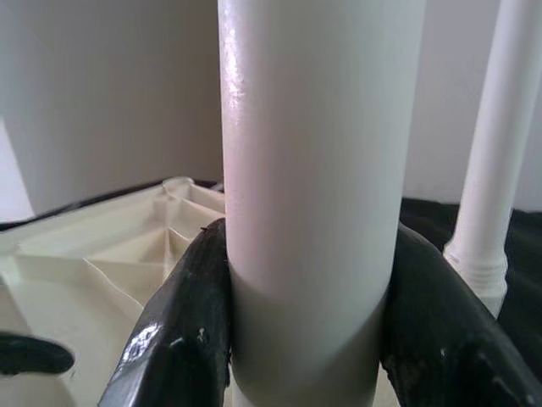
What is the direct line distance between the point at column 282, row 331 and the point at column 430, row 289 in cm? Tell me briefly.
Somewhere around 2.8 cm.

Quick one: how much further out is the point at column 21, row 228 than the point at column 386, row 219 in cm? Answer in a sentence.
The point at column 21, row 228 is farther by 34.4 cm.

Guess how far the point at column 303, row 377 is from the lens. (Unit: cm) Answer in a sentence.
The point at column 303, row 377 sits about 6.8 cm away.

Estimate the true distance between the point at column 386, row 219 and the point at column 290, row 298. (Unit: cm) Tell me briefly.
Just about 2.3 cm.

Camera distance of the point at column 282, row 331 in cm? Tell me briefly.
Roughly 6.5 cm.

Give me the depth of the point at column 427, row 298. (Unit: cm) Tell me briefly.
Roughly 6.0 cm from the viewpoint.

